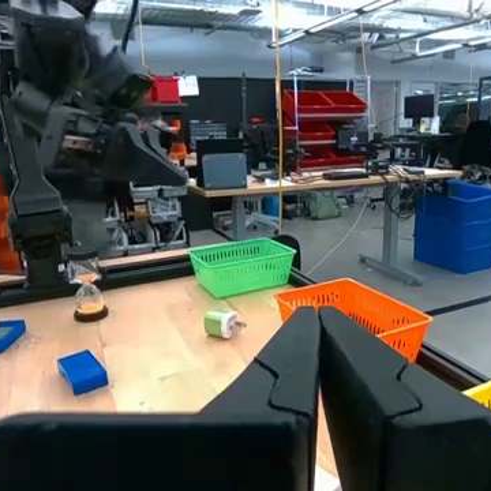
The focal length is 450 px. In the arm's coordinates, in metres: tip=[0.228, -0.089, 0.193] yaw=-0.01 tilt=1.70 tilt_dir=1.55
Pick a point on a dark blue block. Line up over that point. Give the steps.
Dark blue block: pixel (83, 373)
Going straight down, the gripper lands: below the image
Gap right in the image ≈ -0.211 m
Gap up in the image ≈ 0.309 m
Image right, in the arm's axes = (cos(yaw), sin(yaw)) = (cos(-0.01), sin(-0.01)) = (1.000, -0.010)
Image up, in the arm's axes = (-sin(yaw), cos(yaw)) = (0.010, 1.000)
Move = gap right · image right + gap up · image up = -0.211 · (1.000, -0.010) + 0.309 · (0.010, 1.000) = (-0.208, 0.311) m
Goal = tip + move = (0.228, -0.089) + (-0.208, 0.311) = (0.020, 0.222) m
Distance to move = √((-0.208)² + 0.311²) = 0.374 m
Already lined up (within 0.02 m)? 0.374 ≥ 0.02, so no
